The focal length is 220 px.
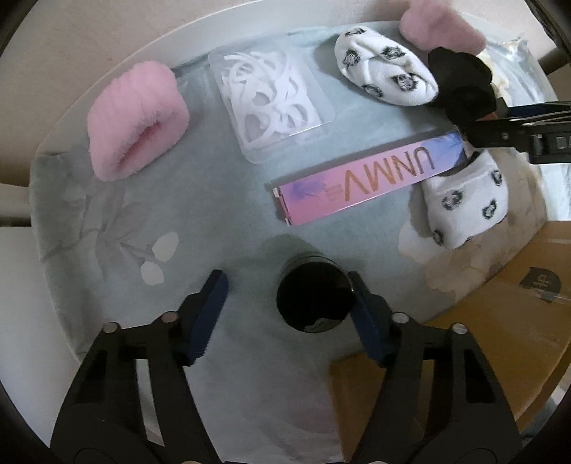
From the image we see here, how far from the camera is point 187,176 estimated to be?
4.11 inches

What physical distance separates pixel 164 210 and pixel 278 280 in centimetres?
7.1

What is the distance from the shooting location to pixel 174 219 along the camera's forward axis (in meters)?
0.103

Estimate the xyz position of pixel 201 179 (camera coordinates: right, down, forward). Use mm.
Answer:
(-42, -28, 105)

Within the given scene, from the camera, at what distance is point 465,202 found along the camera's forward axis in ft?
0.320

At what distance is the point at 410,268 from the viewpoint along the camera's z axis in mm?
114

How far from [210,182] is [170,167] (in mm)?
26

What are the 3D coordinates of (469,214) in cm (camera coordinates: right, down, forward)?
(11.5, -1.2, 9.8)

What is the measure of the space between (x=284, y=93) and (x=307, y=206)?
6.6 centimetres

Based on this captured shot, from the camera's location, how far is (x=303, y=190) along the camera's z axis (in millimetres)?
102

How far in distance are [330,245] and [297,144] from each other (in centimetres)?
5.6

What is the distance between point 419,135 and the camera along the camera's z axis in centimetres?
11.3

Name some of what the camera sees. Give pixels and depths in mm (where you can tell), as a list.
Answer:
- round white table [118,54]
- cardboard box [500,321]
- black round jar [316,303]: 97 mm
- pink fluffy wristband [137,120]
- pink UNMV box [368,178]: 106 mm

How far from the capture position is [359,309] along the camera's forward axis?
0.293 ft

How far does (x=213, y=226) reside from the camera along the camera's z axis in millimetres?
105
